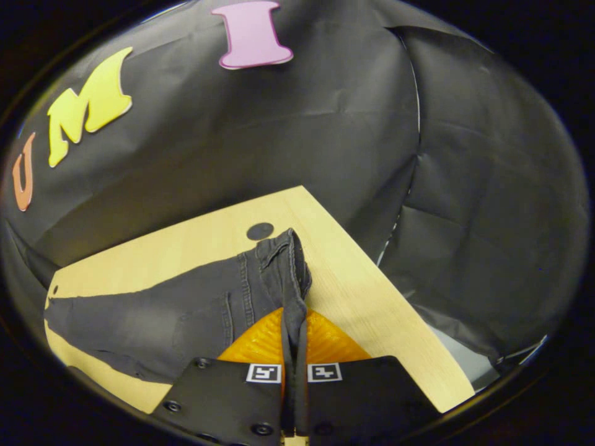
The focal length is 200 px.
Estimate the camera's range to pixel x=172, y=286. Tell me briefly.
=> The camera is separated from pixel x=172, y=286 by 263 mm.
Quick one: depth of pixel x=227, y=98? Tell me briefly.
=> Looking through the camera, pixel x=227, y=98 is about 336 mm away.
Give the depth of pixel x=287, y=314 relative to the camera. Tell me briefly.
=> Pixel x=287, y=314 is at a depth of 126 mm.
